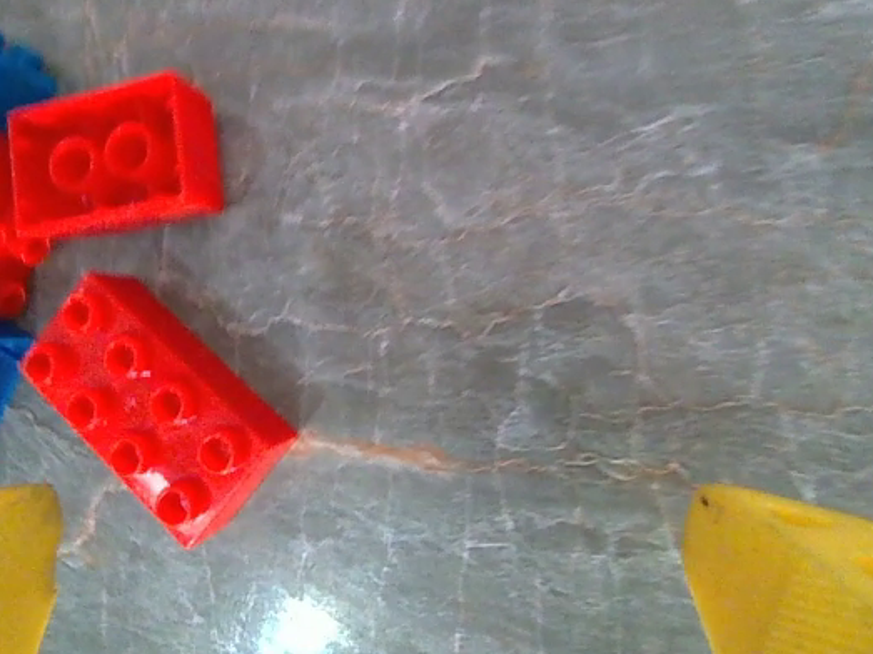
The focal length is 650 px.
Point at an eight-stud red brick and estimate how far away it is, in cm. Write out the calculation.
Location: (156, 407)
Endpoints: (101, 457), (206, 346)
Span in the image = √((206 − 101)² + (457 − 346)²) = 153 px
True span ≈ 3.5 cm
Depth = focal length × true span ÷ span in the image = 650 × 3.5 ÷ 153 = 14.9 cm
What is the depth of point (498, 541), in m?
0.149
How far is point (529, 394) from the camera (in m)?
0.150
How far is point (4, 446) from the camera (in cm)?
18.3
